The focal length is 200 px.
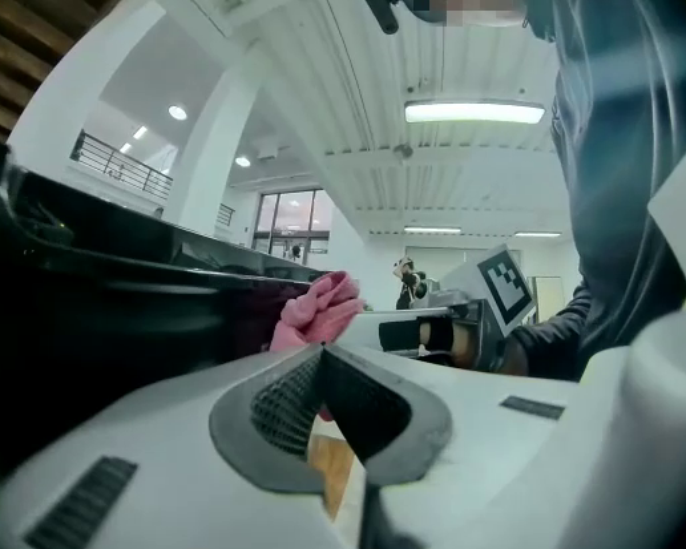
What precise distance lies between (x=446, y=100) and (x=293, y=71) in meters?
1.285

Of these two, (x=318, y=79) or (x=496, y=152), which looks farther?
(x=496, y=152)

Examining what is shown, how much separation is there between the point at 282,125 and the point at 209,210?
4.268 ft

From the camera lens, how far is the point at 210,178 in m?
0.869

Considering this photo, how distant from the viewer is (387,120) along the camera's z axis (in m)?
1.717

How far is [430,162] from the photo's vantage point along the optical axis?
2.092m

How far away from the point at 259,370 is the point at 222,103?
56.23 inches

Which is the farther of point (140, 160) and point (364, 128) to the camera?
point (140, 160)

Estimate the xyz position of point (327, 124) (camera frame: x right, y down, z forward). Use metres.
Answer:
(-0.137, -1.642, 1.836)

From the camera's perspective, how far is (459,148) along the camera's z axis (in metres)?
1.951

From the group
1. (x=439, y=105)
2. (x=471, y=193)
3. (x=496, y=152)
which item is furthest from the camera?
(x=471, y=193)

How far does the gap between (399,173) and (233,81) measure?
2446 mm

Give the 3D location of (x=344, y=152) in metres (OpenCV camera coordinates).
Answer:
(0.053, -1.575, 2.313)

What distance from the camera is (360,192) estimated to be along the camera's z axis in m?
3.401

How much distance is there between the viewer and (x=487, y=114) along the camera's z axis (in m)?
1.097

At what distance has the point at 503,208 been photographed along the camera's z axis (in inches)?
126.88

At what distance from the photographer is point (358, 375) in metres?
0.087

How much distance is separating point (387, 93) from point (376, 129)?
1.613 feet

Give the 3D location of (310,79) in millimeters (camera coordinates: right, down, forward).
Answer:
(-245, -1698, 1256)

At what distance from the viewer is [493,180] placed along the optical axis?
2.461 meters

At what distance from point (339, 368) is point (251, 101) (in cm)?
165.4

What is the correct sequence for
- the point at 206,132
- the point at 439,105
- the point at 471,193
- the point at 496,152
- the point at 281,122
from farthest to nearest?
the point at 471,193 → the point at 496,152 → the point at 281,122 → the point at 439,105 → the point at 206,132

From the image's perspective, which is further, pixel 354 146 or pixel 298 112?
pixel 354 146
